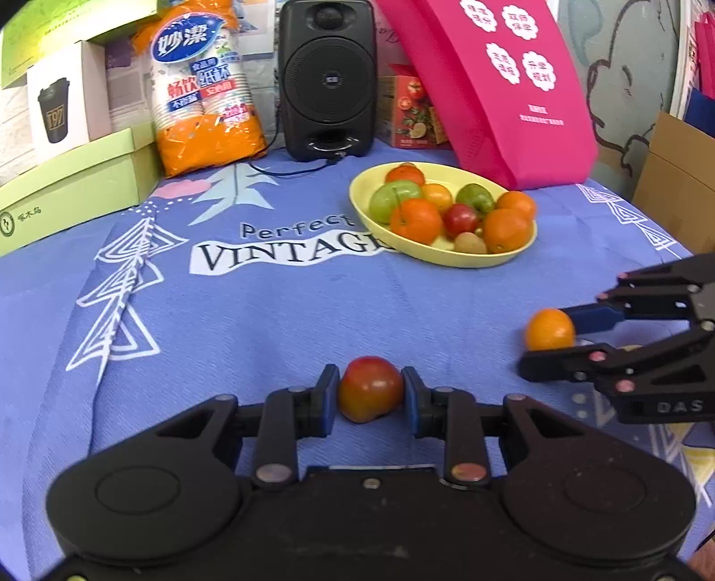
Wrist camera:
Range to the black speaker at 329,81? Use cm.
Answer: 34.9 cm
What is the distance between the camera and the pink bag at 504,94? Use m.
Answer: 0.352 m
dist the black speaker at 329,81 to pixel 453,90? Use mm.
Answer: 154 mm
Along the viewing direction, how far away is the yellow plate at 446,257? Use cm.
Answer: 24.5 cm
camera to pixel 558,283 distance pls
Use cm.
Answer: 24.1 cm
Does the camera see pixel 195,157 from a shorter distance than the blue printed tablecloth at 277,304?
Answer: no
